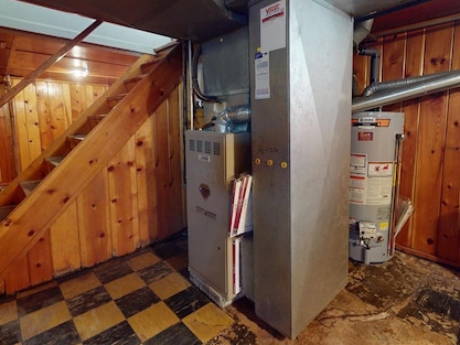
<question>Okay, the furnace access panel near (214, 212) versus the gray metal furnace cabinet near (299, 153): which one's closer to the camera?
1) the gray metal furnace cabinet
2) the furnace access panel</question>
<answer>1)</answer>
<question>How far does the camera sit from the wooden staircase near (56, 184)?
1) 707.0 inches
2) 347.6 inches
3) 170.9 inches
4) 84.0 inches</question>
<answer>4)</answer>
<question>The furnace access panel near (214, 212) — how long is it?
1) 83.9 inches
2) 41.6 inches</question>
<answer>2)</answer>
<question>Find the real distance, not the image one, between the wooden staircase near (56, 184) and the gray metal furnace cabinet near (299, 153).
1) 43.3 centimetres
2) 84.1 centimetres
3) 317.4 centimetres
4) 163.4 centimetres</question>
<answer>4)</answer>
